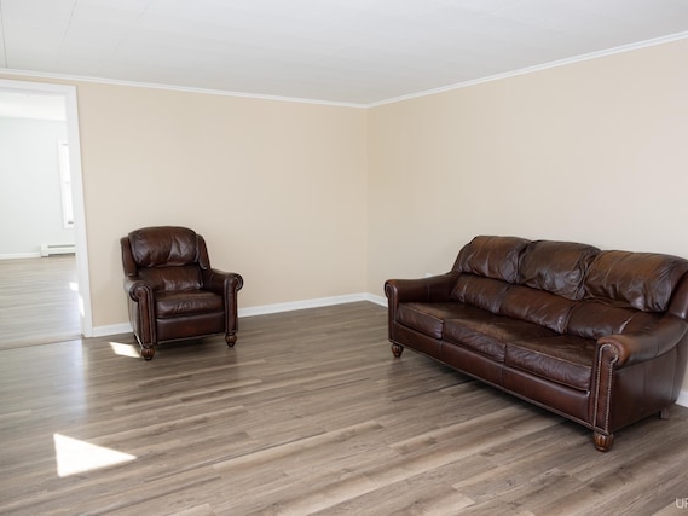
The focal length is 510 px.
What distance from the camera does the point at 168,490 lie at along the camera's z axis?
98.3 inches

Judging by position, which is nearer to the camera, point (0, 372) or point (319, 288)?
point (0, 372)

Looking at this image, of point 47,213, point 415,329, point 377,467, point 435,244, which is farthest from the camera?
point 47,213

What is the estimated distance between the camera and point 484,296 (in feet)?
13.7

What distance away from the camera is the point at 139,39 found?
352 cm

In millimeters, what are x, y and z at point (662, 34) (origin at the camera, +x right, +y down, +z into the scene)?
(2080, -1463, 3256)

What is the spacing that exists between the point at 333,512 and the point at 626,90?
340 centimetres

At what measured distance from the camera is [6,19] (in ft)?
10.3

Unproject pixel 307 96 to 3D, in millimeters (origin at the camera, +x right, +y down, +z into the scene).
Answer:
(-403, -1811, 5692)

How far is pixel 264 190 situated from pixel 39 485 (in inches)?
151

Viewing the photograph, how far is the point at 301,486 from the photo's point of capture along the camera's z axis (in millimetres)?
2512

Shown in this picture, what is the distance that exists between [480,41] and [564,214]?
1.55 metres

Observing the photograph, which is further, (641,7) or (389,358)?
(389,358)

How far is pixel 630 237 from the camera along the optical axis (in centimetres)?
363

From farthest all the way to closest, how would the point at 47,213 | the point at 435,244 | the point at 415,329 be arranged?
1. the point at 47,213
2. the point at 435,244
3. the point at 415,329

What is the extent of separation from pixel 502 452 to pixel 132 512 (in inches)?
75.1

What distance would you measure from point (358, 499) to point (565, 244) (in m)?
2.49

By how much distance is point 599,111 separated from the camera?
12.4ft

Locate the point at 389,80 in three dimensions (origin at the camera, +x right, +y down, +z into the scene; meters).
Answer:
(0.44, -1.68, 4.79)

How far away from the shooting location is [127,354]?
178 inches

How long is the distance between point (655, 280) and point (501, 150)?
194cm

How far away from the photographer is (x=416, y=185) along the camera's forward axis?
18.6ft

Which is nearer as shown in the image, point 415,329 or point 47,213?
point 415,329
